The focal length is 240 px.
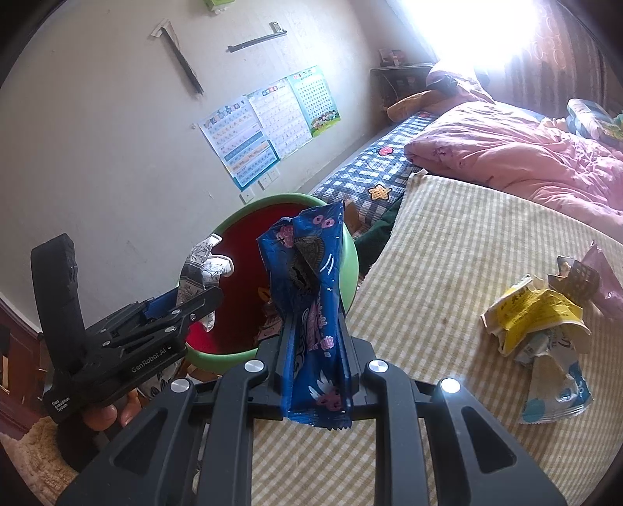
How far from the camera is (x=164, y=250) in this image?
4.276ft

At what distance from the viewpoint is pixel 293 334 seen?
0.315ft

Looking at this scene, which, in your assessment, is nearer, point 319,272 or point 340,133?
point 319,272

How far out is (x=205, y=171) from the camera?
1.307 metres

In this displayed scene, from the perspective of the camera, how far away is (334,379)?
0.084 meters

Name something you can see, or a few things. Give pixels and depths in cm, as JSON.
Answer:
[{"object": "striped woven mat", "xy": [448, 241], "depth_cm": 24.3}, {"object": "blue foil biscuit wrapper", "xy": [312, 311], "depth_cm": 10.4}]

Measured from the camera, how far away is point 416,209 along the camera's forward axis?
11.37 inches

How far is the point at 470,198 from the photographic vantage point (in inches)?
10.55

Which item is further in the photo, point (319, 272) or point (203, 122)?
point (203, 122)

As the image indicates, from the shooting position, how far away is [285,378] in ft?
0.238

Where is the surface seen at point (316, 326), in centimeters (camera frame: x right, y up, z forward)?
(0.2, -2.6, 9.8)

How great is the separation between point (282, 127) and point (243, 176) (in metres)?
0.478

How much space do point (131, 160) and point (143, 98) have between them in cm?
37.3

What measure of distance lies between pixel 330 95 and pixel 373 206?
152.8cm

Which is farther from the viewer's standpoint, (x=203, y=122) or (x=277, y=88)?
(x=277, y=88)

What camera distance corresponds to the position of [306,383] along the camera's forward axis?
8.4 cm

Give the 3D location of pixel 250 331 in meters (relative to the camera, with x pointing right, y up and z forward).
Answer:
(-0.106, -0.116, 0.390)

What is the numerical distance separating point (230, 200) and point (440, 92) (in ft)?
5.213
